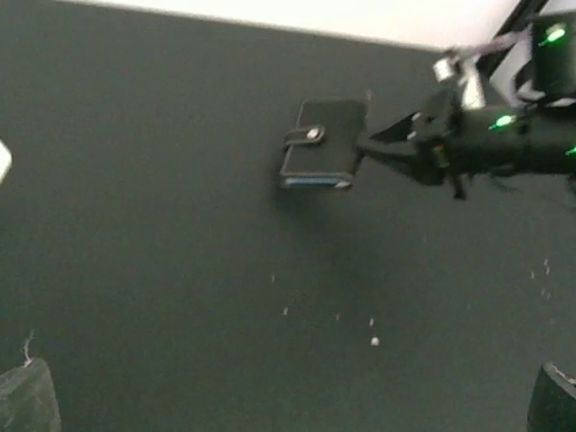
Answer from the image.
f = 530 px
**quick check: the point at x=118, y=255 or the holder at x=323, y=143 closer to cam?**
point at x=118, y=255

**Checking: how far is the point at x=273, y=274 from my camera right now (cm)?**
44.4

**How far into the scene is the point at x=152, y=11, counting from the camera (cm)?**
64.3

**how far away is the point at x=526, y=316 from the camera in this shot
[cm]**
52.8

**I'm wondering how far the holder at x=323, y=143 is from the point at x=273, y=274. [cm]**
14.8

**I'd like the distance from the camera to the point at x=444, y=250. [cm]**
54.8

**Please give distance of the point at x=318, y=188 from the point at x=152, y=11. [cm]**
31.4

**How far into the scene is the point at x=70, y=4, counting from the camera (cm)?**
59.1

